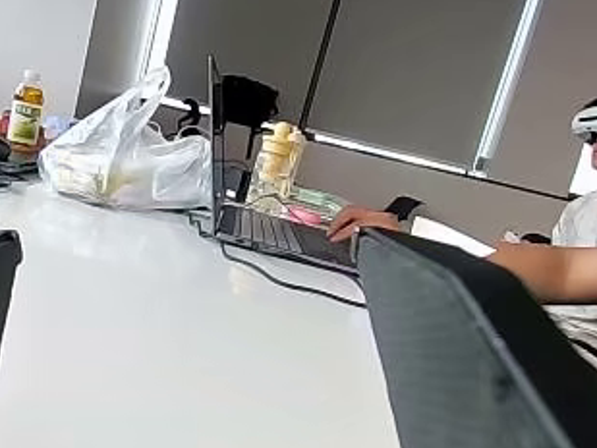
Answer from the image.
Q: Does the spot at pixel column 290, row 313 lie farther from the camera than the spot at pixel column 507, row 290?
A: yes
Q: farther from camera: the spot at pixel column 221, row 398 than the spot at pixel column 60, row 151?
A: no
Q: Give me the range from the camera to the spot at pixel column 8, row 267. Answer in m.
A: 0.092 m, roughly.
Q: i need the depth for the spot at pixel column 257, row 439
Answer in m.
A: It's about 0.300 m away.
